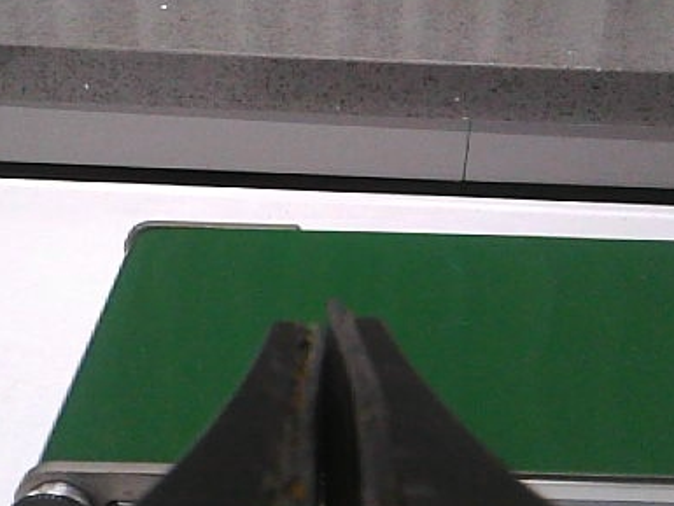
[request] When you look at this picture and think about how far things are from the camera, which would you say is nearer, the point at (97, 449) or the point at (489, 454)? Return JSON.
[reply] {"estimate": "point at (489, 454)"}
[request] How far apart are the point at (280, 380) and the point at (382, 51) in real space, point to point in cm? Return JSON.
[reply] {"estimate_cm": 48.6}
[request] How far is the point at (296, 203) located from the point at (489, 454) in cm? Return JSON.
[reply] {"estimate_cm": 49.7}
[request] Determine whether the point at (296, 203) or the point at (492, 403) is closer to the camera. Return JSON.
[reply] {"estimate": "point at (492, 403)"}
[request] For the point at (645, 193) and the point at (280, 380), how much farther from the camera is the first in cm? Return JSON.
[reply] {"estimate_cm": 50.1}
